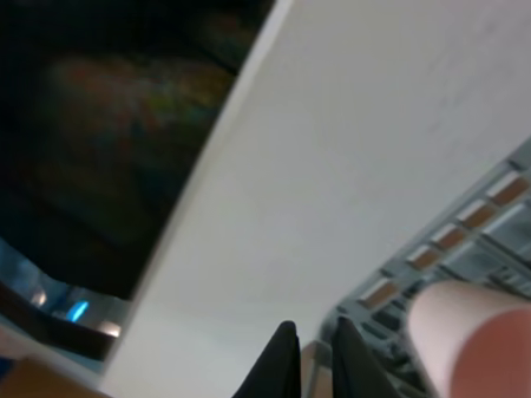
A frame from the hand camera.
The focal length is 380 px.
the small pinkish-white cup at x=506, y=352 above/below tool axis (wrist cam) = Down: 6 cm.
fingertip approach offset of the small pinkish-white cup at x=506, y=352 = 6 cm.
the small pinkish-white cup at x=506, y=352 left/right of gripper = Right.
